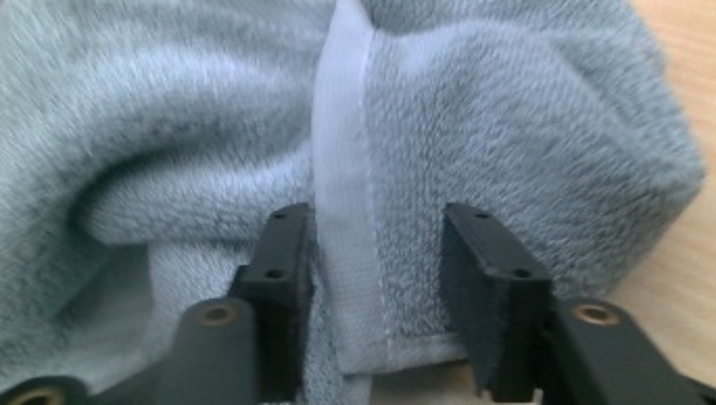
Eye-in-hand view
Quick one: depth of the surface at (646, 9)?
7.8 inches
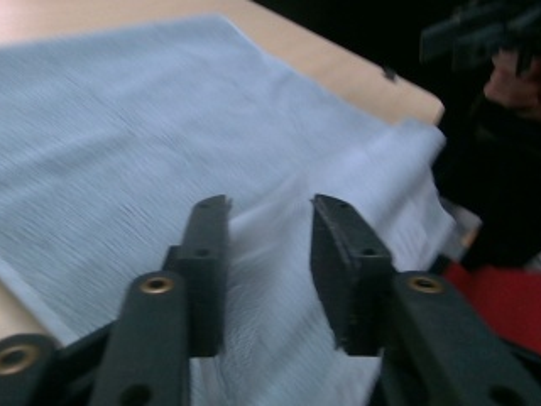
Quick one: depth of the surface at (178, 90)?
12.4 inches
